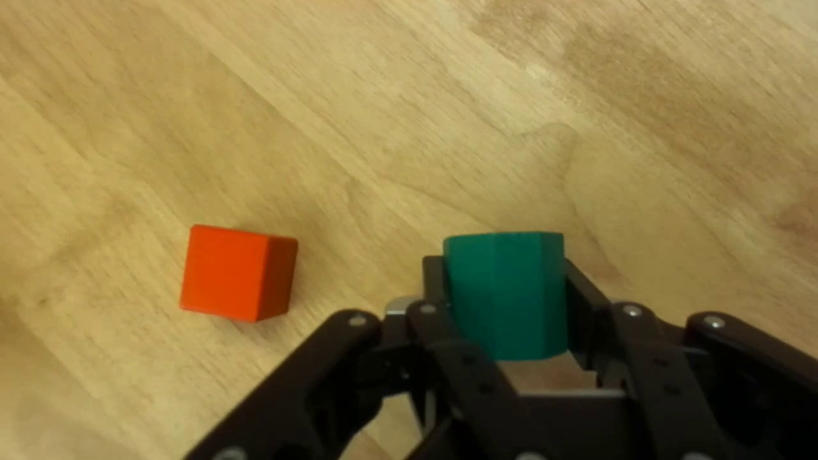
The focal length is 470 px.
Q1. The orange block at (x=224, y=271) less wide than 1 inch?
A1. no

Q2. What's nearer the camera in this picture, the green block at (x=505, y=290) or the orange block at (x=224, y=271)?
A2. the green block

